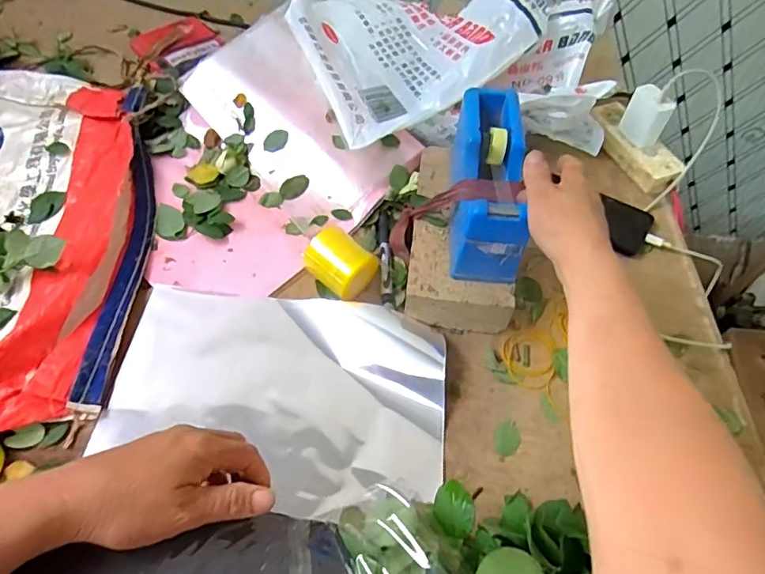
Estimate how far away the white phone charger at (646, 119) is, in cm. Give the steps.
Opposite edges: (661, 89), (630, 143)
Actual size parallel to the image plane ≈ 8.2 cm
Size in the image = √((661 − 630)² + (143 − 89)²) = 62 px
Focal length ≈ 490 px
Distance from the camera = focal length × actual size / size in the image = 490 × 8.2 / 62 = 64.8 cm
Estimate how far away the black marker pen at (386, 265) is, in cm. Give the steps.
Opposite edges: (381, 211), (388, 306)
Actual size parallel to the image plane ≈ 11.2 cm
Size in the image = √((388 − 381)² + (306 − 211)²) = 95 px
Distance from the camera = focal length × actual size / size in the image = 490 × 11.2 / 95 = 57.8 cm
